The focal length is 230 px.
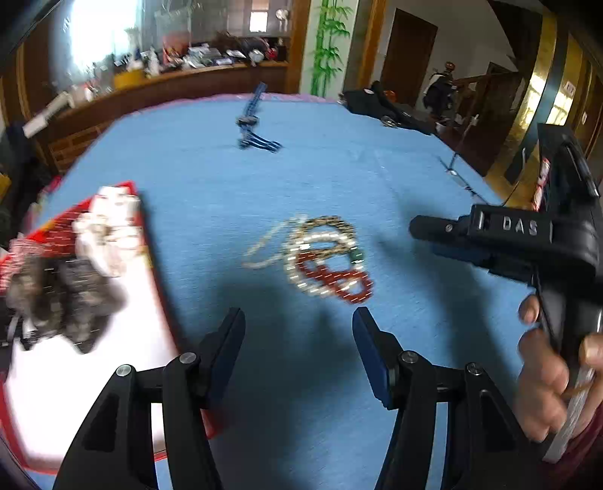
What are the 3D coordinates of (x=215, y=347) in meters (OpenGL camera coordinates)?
(-0.033, -0.037, -0.081)

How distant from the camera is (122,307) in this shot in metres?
0.146

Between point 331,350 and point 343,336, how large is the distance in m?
0.015

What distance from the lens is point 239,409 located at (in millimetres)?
124

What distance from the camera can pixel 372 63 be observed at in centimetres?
58.1

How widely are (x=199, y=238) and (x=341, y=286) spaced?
139mm

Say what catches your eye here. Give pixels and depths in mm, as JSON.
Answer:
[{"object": "black bag", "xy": [381, 107], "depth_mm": 493}, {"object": "blue hair clip", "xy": [247, 122], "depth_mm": 368}]

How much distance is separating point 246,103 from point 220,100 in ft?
0.243

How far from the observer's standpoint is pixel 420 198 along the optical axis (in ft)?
0.966

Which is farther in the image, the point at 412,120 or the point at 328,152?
the point at 412,120

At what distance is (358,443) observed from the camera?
0.114 metres

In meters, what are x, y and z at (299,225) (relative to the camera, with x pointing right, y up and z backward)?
(0.000, 0.025, -0.214)

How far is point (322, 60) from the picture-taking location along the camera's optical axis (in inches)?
26.25

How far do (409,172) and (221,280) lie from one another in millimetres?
329

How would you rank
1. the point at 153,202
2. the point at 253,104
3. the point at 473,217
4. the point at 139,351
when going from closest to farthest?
the point at 473,217
the point at 139,351
the point at 153,202
the point at 253,104

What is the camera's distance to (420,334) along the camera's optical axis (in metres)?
0.169

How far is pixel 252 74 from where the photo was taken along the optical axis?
563mm

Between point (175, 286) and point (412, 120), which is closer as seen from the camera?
point (175, 286)
